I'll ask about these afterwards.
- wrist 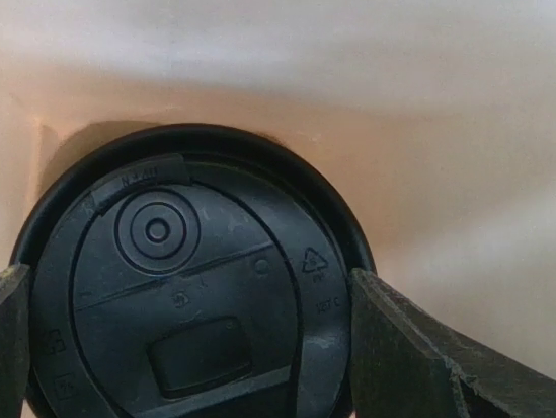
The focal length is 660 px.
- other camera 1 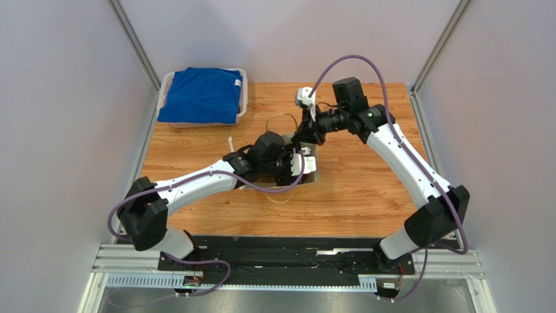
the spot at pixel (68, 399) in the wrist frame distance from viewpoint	136mm.
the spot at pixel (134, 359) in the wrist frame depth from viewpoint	138mm.
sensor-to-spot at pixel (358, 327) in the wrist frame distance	139mm.
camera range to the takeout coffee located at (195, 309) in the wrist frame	138mm.
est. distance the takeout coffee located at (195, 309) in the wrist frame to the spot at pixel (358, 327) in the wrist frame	34mm.
